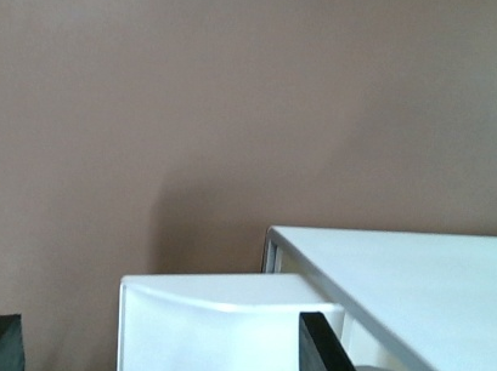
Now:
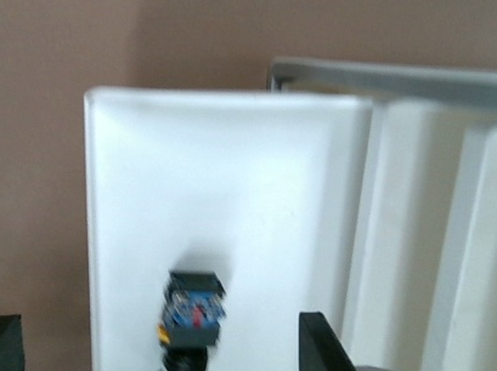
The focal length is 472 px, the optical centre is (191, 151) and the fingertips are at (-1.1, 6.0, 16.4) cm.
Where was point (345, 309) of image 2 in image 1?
out of view
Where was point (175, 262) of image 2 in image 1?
out of view
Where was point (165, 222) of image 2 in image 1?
out of view
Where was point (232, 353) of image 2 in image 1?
out of view
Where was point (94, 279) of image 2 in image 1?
out of view
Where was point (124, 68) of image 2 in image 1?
[148, 233]
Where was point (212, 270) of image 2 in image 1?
out of view
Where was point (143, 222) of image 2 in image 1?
out of view
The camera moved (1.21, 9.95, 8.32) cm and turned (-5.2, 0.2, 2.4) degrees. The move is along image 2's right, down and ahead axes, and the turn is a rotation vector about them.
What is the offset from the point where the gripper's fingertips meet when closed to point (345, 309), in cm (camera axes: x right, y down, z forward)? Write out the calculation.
Match in image 1: out of view, so can't triangulate
Estimated depth ≈ 34.1 cm
Right of the camera ≈ 11.2 cm
Down from the camera ≈ 11.6 cm
From the fingertips = (right, down, depth) - fingertips = (11.2, 11.6, 34.1) - (-1.1, 6.0, 16.4) = (12.3, 5.6, 17.7) cm
If I closed now, would that point be between the fingertips? no
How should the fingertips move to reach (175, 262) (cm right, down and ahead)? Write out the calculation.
Match in image 1: out of view, so can't triangulate
Estimated depth ≈ 30.9 cm
Right of the camera = (x - centre x) * depth / focal length = (175 - 191) * 30.9 / 472 = -1.0 cm
Down from the camera = (y - centre y) * depth / focal length = (262 - 151) * 30.9 / 472 = 7.3 cm
From the fingertips = (right, down, depth) - fingertips = (-1.0, 7.3, 30.9) - (-1.1, 6.0, 16.4) = (0.1, 1.3, 14.5) cm
If I closed now, would that point be between the fingertips? no
